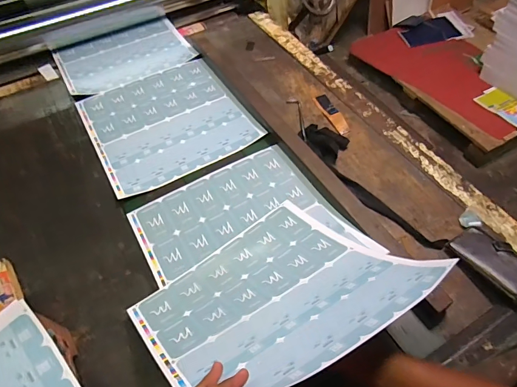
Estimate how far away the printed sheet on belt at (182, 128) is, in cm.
91.1
